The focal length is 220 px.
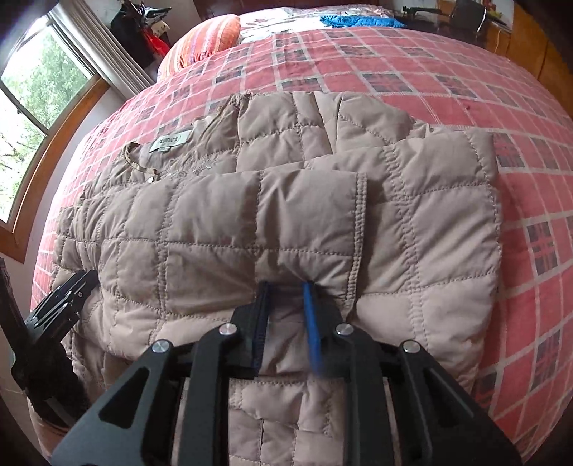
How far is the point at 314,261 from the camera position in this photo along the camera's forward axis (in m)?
0.107

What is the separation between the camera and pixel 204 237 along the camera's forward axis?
12.3 centimetres

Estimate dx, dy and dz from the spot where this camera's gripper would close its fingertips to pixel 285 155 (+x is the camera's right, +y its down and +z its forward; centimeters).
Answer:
(-0.2, -9.4, 2.5)

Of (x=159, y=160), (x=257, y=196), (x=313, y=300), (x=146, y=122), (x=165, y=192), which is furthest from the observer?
(x=146, y=122)

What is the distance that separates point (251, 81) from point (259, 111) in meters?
0.087

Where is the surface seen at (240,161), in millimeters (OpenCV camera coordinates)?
(-38, -58, 166)

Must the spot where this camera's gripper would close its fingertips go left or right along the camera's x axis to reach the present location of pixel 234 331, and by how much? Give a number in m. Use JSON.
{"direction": "left", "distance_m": 0.021}

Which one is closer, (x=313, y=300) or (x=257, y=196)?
(x=313, y=300)

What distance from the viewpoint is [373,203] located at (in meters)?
0.108

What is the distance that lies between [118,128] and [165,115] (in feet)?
0.662

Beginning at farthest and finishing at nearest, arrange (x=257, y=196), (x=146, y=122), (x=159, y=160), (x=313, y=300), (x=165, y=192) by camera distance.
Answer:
(x=146, y=122), (x=159, y=160), (x=165, y=192), (x=257, y=196), (x=313, y=300)

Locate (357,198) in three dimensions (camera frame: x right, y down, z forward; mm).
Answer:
(35, -18, 104)

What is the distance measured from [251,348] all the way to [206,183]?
10.8 centimetres

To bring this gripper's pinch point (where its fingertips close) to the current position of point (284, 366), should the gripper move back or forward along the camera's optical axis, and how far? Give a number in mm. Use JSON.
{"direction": "back", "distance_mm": 31}

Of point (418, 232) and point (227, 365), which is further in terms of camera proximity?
point (418, 232)

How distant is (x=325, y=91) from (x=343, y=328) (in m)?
0.204

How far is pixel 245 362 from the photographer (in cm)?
6.5

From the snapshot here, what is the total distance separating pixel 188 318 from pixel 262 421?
78 millimetres

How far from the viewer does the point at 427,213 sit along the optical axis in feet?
0.315

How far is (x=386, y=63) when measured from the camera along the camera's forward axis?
0.594ft

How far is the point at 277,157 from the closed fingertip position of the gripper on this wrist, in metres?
0.098

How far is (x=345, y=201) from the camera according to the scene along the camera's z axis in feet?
0.347

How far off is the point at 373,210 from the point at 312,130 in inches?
3.42

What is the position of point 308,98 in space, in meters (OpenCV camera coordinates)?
(0.018, -0.119, 0.165)

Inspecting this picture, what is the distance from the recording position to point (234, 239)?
0.387 feet

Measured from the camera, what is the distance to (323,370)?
0.211 feet

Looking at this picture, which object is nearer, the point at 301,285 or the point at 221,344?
the point at 221,344
